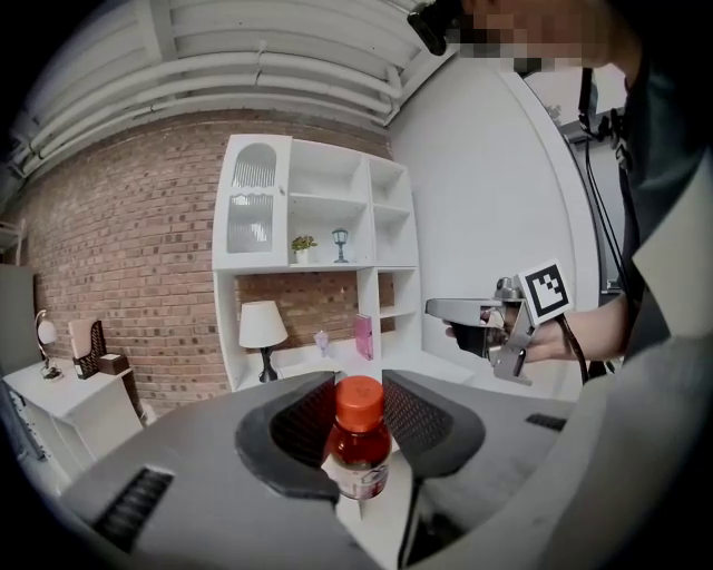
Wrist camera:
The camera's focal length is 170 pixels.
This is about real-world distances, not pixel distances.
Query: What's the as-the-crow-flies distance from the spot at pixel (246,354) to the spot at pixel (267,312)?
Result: 0.384 m
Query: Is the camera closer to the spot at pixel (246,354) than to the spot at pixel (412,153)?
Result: Yes
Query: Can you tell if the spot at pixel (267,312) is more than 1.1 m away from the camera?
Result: No
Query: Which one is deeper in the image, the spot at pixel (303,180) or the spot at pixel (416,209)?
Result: The spot at pixel (416,209)
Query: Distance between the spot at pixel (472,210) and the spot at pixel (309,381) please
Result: 1.079 m
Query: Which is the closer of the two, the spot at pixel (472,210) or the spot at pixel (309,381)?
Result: The spot at pixel (309,381)
